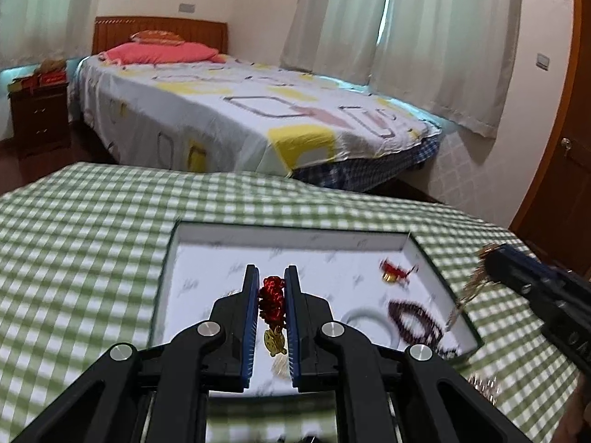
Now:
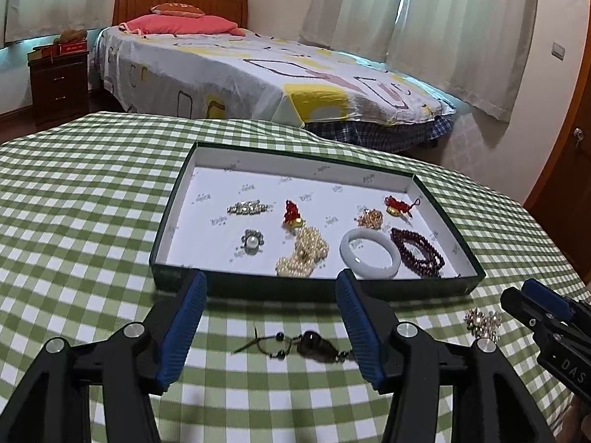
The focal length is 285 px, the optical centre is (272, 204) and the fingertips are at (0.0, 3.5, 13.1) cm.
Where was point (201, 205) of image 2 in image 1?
[189, 295]
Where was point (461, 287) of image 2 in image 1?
[460, 357]
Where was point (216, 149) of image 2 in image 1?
[200, 226]
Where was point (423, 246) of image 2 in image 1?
[421, 317]
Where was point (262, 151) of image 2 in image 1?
[250, 226]
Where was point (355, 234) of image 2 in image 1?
[352, 315]
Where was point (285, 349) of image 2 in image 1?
out of view
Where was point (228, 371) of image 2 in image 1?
out of view
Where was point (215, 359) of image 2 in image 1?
out of view
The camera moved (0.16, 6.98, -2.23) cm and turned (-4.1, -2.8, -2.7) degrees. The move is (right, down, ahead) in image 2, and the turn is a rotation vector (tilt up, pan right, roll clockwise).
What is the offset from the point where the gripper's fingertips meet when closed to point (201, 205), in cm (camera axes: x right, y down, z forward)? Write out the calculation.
In image 1: (189, 295)
Lens distortion: too large to triangulate
Depth ≈ 30.6 cm
Right of the camera ≈ -7.8 cm
Down from the camera ≈ 0.1 cm
From the fingertips = (right, down, depth) - fingertips = (-7.8, 0.1, 30.6) - (0.0, 3.5, 13.1) = (-7.8, -3.4, 17.5) cm
If I closed now, would that point be between the fingertips? no
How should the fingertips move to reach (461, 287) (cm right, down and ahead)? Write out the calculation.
In image 1: (460, 357)
Lens distortion: too large to triangulate
Depth ≈ 24.1 cm
Right of the camera ≈ 19.9 cm
Down from the camera ≈ 8.7 cm
From the fingertips = (right, down, depth) - fingertips = (19.9, 8.7, 24.1) - (0.0, 3.5, 13.1) = (19.9, 5.2, 11.0) cm
If I closed now, would that point be between the fingertips? no
